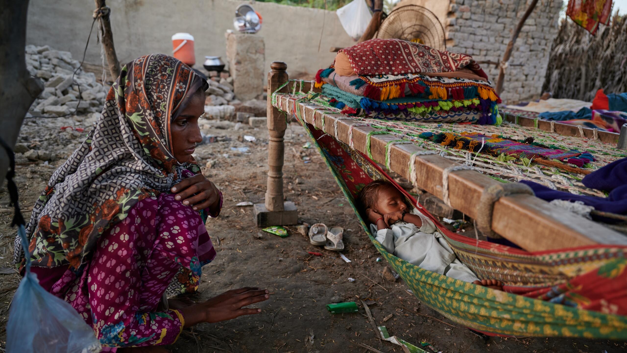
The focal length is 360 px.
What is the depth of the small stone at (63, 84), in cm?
658.6
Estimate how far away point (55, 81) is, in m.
6.508
